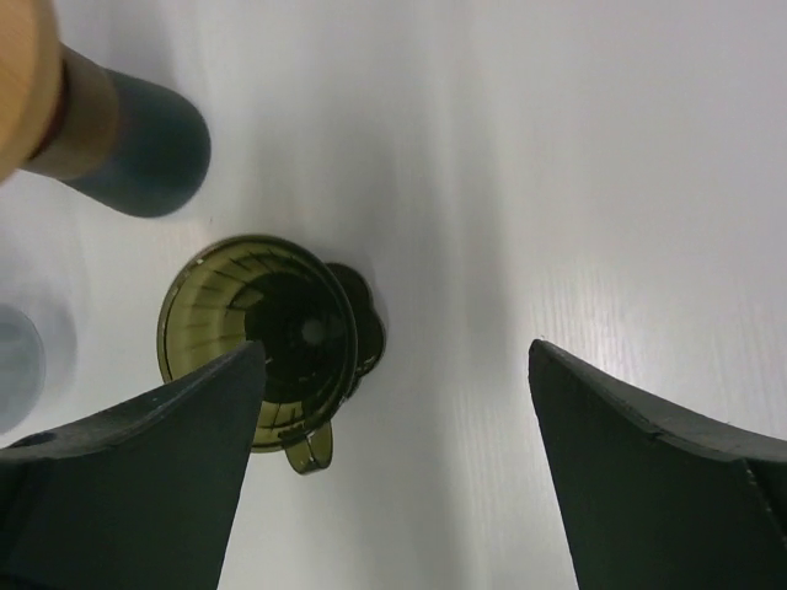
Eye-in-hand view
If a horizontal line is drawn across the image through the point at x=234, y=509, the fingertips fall above it.
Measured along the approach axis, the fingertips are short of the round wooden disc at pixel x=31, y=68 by 10.4 centimeters.
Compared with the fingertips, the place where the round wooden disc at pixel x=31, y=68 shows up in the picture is higher.
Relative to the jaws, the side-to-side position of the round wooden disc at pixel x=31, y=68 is 14.1 centimeters left.
